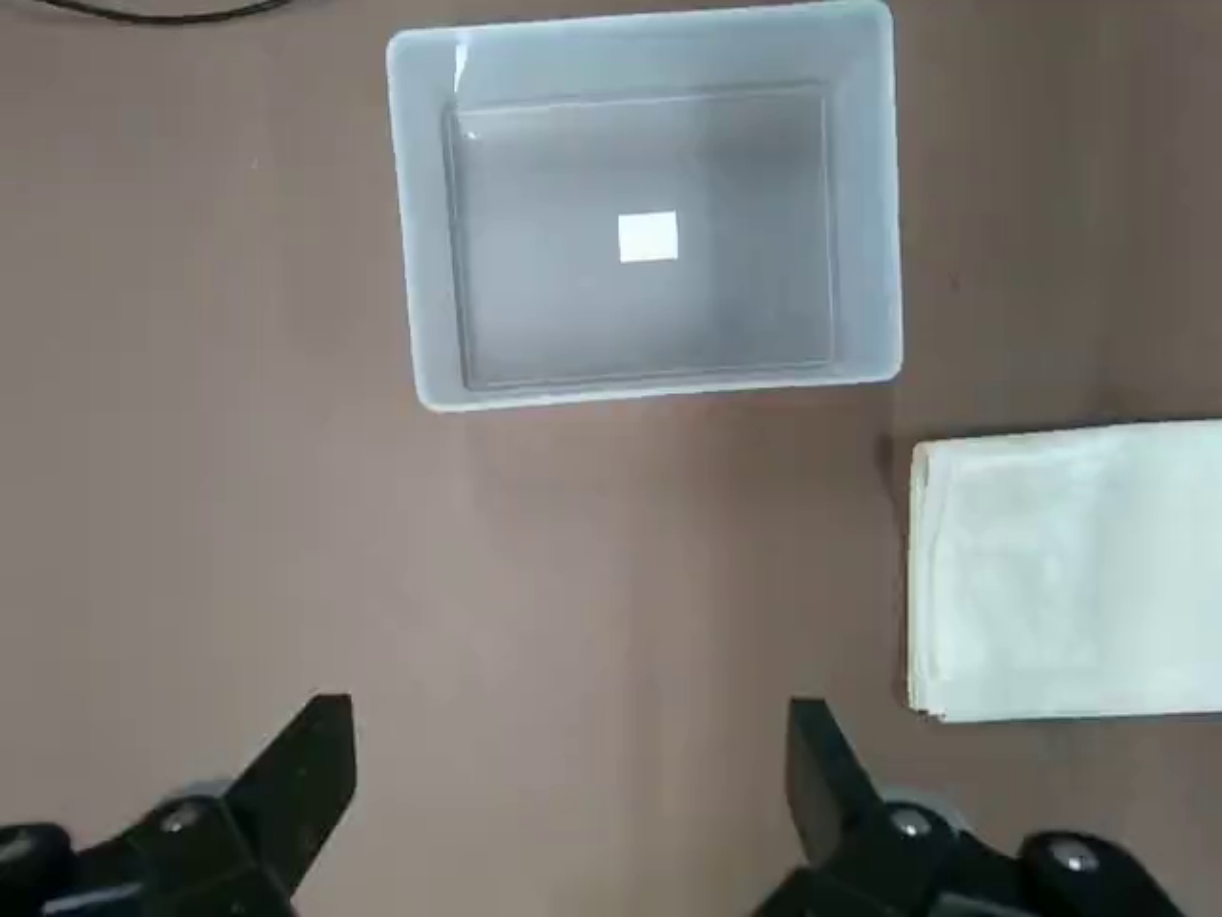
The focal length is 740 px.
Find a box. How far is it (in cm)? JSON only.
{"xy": [430, 365], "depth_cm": 51.7}
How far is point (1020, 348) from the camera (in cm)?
58.5
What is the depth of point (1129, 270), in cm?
57.8
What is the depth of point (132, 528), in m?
0.598
